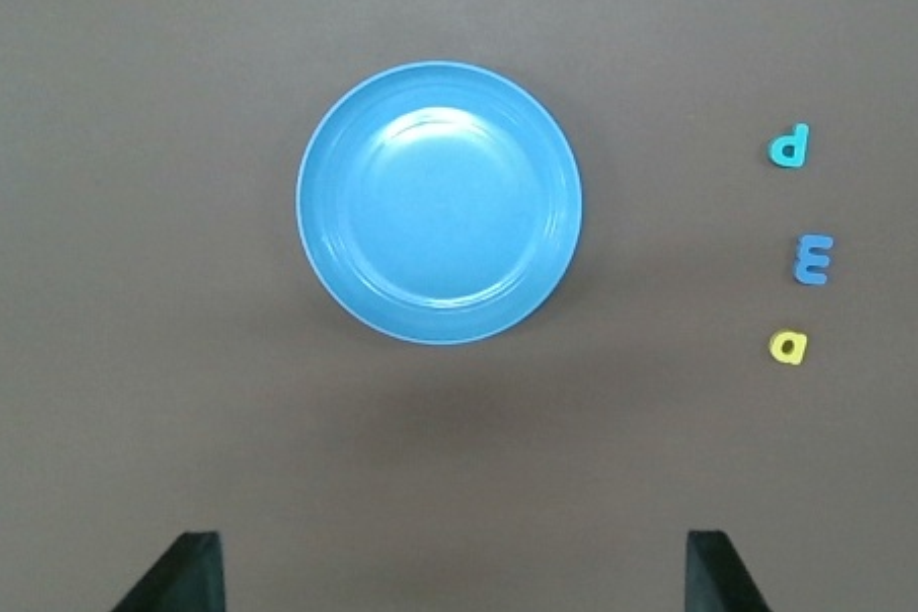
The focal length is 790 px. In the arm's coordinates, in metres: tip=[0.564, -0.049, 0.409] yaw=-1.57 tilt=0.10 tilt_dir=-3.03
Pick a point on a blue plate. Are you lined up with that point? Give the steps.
Blue plate: at (438, 203)
Going straight down, the gripper lands at: (485, 231)
Gap right in the image ≈ -0.033 m
Gap up in the image ≈ 0.021 m
Image right, in the arm's axes = (cos(yaw), sin(yaw)) = (cos(-1.57), sin(-1.57)) = (0.001, -1.000)
Image up, in the arm's axes = (-sin(yaw), cos(yaw)) = (1.000, 0.001)
Move = gap right · image right + gap up · image up = -0.033 · (0.001, -1.000) + 0.021 · (1.000, 0.001) = (0.021, 0.033) m
New position = tip + move = (0.564, -0.049) + (0.021, 0.033) = (0.585, -0.016) m
Length of the move = √(0.021² + 0.033²) = 0.039 m
Lined up (within 0.02 m)? 0.039 ≥ 0.02, so no
